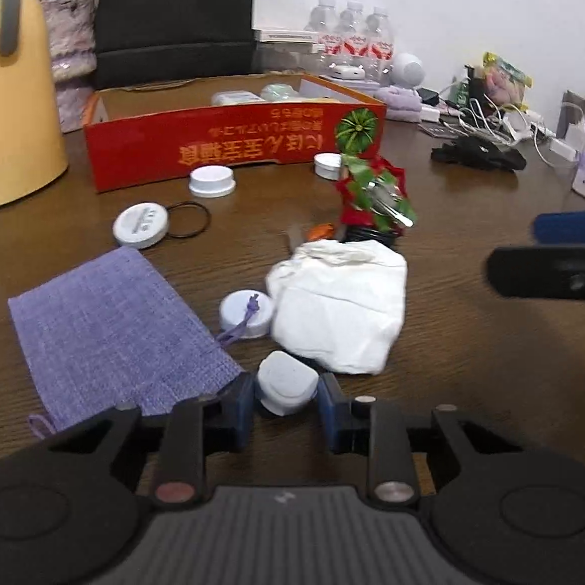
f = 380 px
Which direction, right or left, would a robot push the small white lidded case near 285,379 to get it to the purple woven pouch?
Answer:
left
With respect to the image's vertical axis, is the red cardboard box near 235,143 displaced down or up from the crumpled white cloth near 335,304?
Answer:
up
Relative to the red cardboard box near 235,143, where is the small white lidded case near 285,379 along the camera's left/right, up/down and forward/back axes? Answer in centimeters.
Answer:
right 4.9 centimeters; down 17.9 centimeters; back 18.7 centimeters
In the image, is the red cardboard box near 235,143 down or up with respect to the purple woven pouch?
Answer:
up
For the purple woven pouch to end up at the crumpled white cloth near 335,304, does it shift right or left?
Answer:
right
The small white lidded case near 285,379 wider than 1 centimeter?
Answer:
yep
